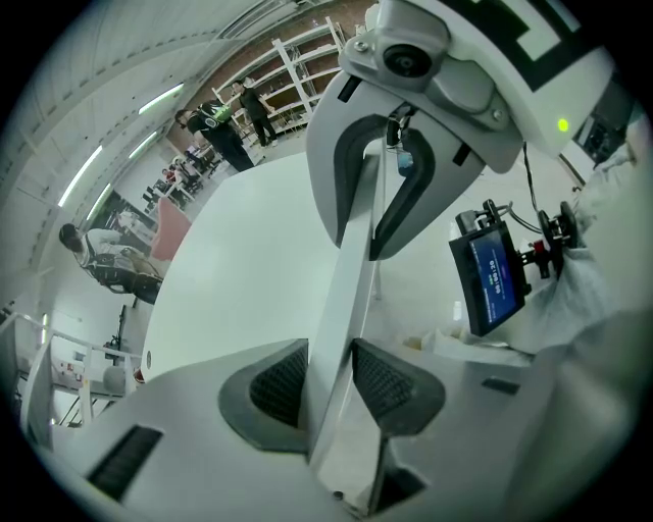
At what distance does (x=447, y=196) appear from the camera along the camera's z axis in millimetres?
71

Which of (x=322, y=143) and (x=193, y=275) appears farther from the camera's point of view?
(x=193, y=275)

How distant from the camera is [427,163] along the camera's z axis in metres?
0.07

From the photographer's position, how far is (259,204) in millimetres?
339

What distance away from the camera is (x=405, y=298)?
2.771ft

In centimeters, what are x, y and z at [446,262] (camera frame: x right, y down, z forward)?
(75.9, 0.3, 84.5)

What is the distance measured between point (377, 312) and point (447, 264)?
55.1 centimetres

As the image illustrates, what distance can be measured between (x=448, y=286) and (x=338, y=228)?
0.99 metres

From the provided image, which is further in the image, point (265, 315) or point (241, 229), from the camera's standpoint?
point (241, 229)

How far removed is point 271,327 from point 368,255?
0.17 metres

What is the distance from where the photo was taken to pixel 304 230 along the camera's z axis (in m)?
0.25

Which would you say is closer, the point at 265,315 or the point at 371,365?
the point at 371,365

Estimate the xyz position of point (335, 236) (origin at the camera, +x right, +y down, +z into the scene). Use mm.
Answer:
(6, -21, 124)

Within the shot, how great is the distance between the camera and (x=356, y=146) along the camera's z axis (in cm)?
8.4

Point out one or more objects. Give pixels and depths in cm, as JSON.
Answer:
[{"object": "rail", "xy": [352, 256], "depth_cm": 11.1}]

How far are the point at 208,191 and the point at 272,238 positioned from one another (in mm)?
4152

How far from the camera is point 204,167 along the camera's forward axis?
3.80m

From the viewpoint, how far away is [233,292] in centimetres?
25.0
